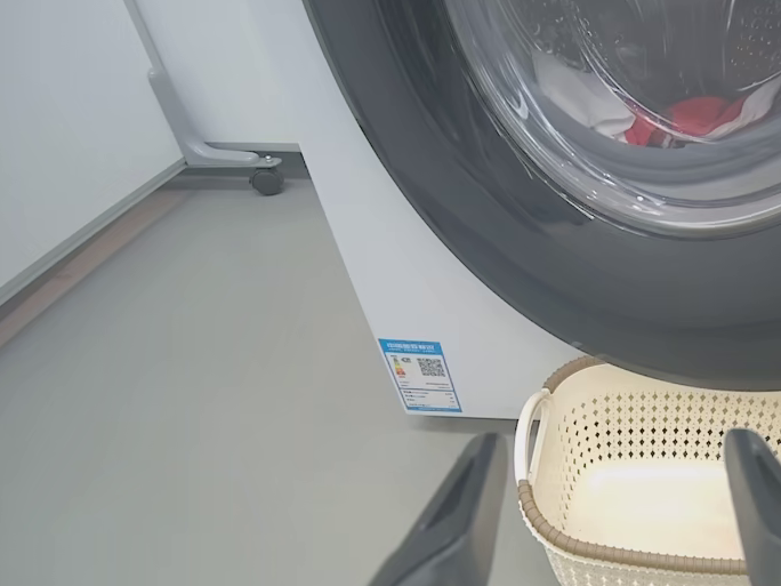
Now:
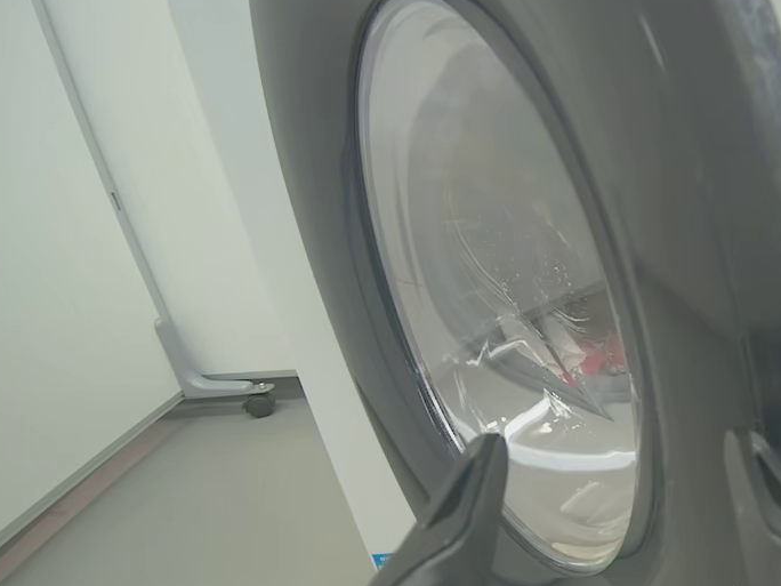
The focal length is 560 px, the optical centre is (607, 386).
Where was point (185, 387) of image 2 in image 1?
[187, 154]
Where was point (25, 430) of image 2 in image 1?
[14, 182]
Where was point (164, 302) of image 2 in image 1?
[157, 50]
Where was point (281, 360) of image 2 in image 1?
[284, 132]
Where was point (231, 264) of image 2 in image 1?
[225, 5]
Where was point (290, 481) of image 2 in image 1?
[299, 264]
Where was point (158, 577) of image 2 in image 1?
[165, 347]
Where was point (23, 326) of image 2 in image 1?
out of view
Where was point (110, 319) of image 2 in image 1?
[94, 63]
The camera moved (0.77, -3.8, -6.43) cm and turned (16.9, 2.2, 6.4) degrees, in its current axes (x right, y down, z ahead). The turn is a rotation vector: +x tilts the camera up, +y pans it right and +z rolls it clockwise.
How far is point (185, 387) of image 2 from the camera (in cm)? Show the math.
Same point in image 1: (187, 154)
Lens distortion: too large to triangulate
Depth ≈ 111.2 cm
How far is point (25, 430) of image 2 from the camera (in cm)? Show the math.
Same point in image 1: (14, 182)
Lens distortion: too large to triangulate
Depth ≈ 79.6 cm
